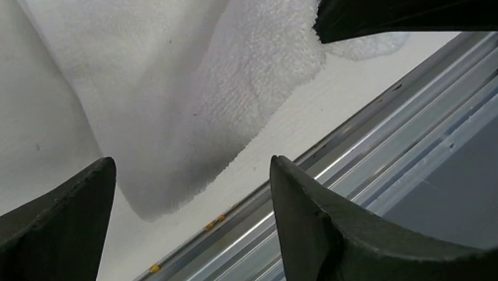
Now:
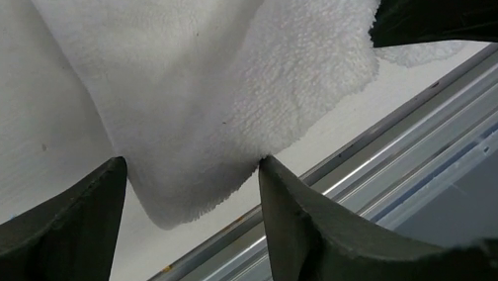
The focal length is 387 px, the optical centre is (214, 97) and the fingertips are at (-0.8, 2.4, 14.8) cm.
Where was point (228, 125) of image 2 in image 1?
[198, 116]
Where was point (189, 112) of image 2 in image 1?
[165, 109]
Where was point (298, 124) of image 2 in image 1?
[260, 112]
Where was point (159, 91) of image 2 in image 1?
[139, 92]
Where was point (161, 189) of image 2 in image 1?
[144, 184]
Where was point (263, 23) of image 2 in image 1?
[224, 26]
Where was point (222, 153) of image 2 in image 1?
[195, 143]
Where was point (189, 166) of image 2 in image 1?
[168, 155]
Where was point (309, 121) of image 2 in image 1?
[270, 108]
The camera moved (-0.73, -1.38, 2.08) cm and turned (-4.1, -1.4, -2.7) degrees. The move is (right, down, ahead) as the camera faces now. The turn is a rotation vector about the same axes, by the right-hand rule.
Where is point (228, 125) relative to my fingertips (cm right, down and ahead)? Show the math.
Same point in image 1: (198, 116)
Lens distortion: small
Without the rotation = (198, 116) rotated by (4.1, 1.4, 2.7) degrees = (207, 88)
Shift in y = 88 - 125 = -37 px
Pixels from centre = 88 - 97 = -9 px
Depth = (focal length × move down - pixels from centre × move ahead) / shift = (387 × (-1.38) - (-9) × 2.08) / (-37) = (-534.06 - (-18.72)) / (-37) = -515.34 / (-37) = 13.9 cm
Right of the camera = (x - centre x) × depth / focal length = (228 - 214) × 13.9 / 387 = 0.5 cm
Down from the camera = (y - centre y) × depth / focal length = (125 - 97) × 13.9 / 387 = 1.0 cm
From the fingertips = (right, down, depth) - fingertips = (0.5, 1.0, 13.9) - (-0.8, 2.4, 14.8) = (1.3, -1.4, -0.9) cm
Between the fingers? maybe
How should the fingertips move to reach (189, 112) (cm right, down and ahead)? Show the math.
Same point in image 1: (165, 109)
Lens distortion: small
Without the rotation = (165, 109) rotated by (4.1, 1.4, 2.7) degrees = (175, 79)
Shift in y = 79 - 112 = -33 px
Pixels from centre = 79 - 97 = -18 px
Depth = (focal length × move down - pixels from centre × move ahead) / shift = (387 × (-1.38) - (-18) × 2.08) / (-33) = (-534.06 - (-37.44)) / (-33) = -496.62 / (-33) = 15.0 cm
Right of the camera = (x - centre x) × depth / focal length = (189 - 214) × 15.0 / 387 = -1.0 cm
Down from the camera = (y - centre y) × depth / focal length = (112 - 97) × 15.0 / 387 = 0.6 cm
From the fingertips = (right, down, depth) - fingertips = (-1.0, 0.6, 15.0) - (-0.8, 2.4, 14.8) = (-0.2, -1.8, 0.2) cm
Between the fingers? no
